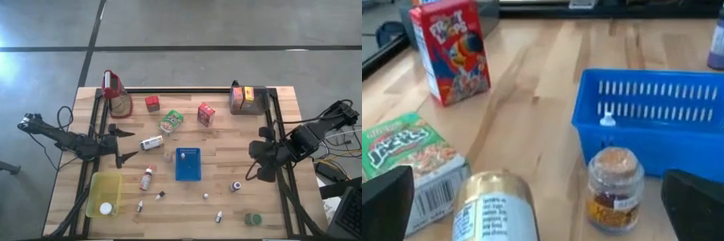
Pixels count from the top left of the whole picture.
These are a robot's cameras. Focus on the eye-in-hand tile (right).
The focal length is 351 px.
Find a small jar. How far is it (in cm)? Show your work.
Position in the image: (615, 188)
Edge pixels: (612, 231), (617, 147)
Size in pixels = √((617 − 612)² + (231 − 147)²) = 84 px
True size ≈ 7.3 cm
Depth = focal length × true size / size in pixels = 351 × 7.3 / 84 = 30.5 cm
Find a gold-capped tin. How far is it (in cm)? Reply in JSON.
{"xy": [491, 240], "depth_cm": 23.0}
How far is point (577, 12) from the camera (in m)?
0.799
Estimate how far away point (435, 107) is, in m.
0.522
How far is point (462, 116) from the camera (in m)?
0.498
